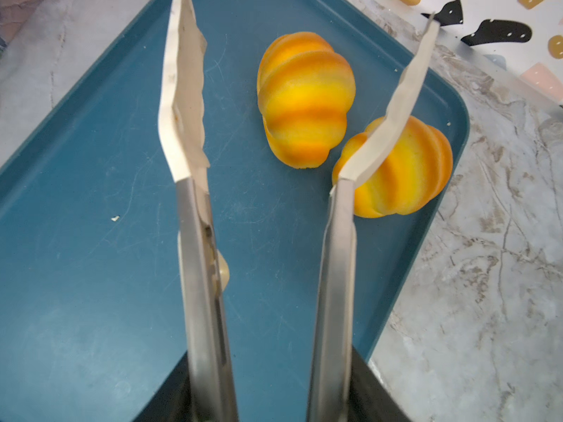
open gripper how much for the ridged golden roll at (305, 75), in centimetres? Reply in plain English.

6.5 centimeters

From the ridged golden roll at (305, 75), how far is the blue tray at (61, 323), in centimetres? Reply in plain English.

About 21.1 centimeters, straight-line.

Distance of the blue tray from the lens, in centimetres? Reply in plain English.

It's about 15.1 centimeters away.

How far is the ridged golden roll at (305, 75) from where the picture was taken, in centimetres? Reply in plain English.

Somewhere near 14.3 centimeters.

